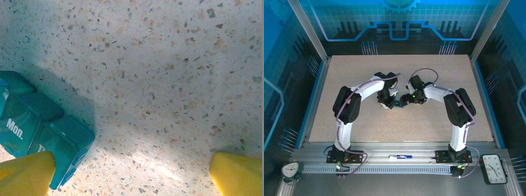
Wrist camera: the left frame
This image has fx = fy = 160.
Relative to the camera, the pill box seen at column 45, row 130 sits at a depth of 0.095 m.
From the viewpoint of this photo, the point at column 233, row 141 is 0.086 m away.
The z-distance from the camera to the point at column 179, row 19 is 0.084 m.
Measured from the camera, the closer of the point at column 250, row 152 and the point at column 67, row 30 is the point at column 250, row 152.
The z-distance from the camera to the point at column 54, row 61 is 0.112 m.
The point at column 156, row 155 sits 0.100 m from the camera.
The z-distance from the camera to the point at column 210, row 33 is 0.081 m.
The segment joining the point at column 210, row 33 and the pill box seen at column 45, row 130 has a length of 0.107 m.
